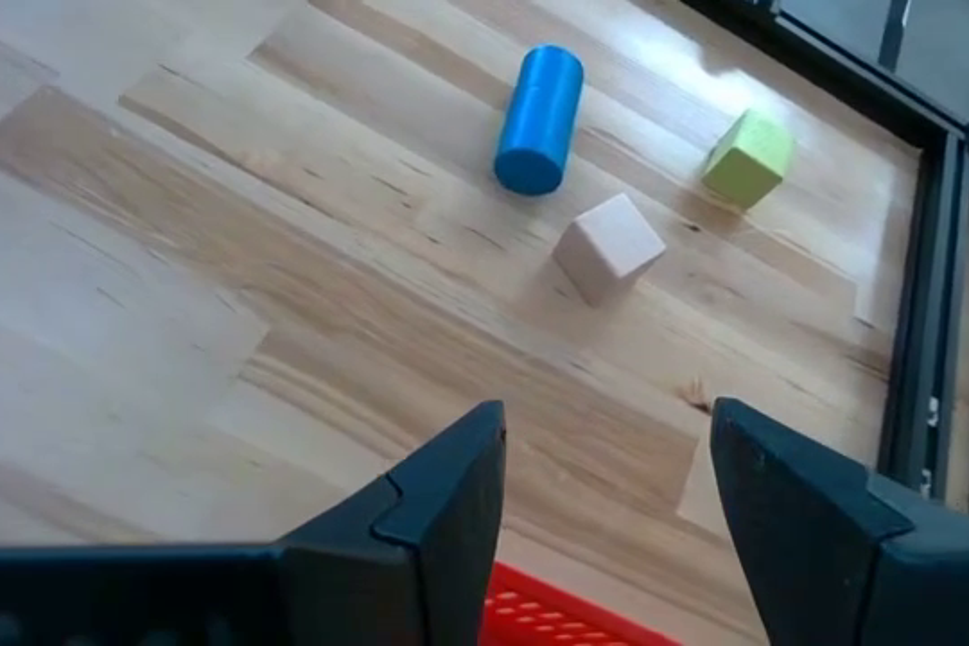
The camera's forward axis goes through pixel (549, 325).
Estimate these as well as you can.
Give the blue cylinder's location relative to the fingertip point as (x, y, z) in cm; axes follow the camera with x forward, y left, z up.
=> (13.6, 2.0, 10.5)
